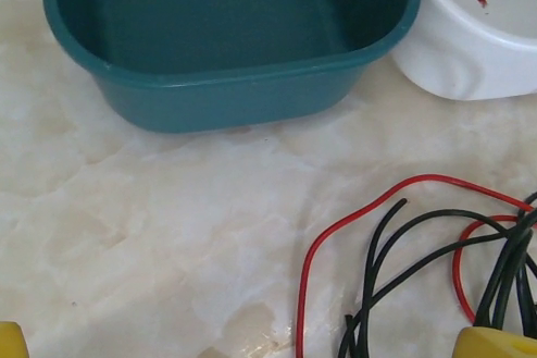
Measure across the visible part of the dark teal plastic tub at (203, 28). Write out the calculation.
Physical span ~ 14.5 cm
Edge pixels: (52, 29), (408, 29)
Span in pixels = 408 - 52 = 356 px
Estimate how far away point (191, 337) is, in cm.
19.2
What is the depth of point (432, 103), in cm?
24.7
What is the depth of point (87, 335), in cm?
18.9
